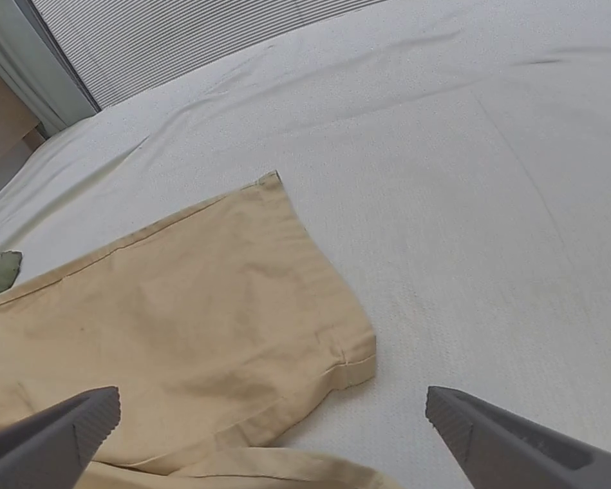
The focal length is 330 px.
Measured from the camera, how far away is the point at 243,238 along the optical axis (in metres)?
0.284

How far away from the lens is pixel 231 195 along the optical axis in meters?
0.342

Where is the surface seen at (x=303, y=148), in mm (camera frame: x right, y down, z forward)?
(-1, -107, 363)

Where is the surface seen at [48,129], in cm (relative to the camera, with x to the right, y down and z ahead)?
(-103.9, -46.3, 107.1)

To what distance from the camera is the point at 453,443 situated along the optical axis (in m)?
0.081

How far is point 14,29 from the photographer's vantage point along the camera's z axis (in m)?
0.754

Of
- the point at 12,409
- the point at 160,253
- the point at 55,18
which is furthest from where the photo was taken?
the point at 55,18

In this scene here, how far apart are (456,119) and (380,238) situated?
0.557 feet

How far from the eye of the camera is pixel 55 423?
0.058 m

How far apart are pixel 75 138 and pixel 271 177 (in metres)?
0.927

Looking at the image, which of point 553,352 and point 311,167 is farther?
point 311,167

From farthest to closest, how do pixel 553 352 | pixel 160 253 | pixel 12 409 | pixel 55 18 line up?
pixel 55 18, pixel 160 253, pixel 12 409, pixel 553 352

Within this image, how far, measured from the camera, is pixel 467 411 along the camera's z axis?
0.077 metres

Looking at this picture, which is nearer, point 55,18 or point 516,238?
point 516,238

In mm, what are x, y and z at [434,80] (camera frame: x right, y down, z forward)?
(166, -201, 378)

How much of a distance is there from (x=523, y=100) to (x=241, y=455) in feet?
1.267

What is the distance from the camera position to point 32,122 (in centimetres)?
102.9

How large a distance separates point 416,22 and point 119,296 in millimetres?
683

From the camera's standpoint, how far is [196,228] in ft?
1.052

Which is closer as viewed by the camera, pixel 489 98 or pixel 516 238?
pixel 516 238

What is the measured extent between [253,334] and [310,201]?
139 mm

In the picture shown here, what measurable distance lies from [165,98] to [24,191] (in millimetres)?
469

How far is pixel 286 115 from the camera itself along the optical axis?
440 mm
